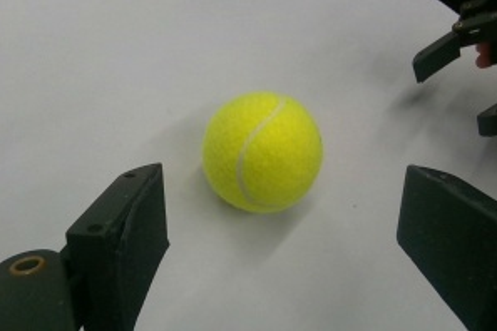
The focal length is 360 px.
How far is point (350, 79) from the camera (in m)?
0.321
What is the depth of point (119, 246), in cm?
7.1
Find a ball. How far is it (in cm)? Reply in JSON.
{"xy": [265, 151], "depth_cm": 17.3}
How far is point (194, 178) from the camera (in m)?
0.223
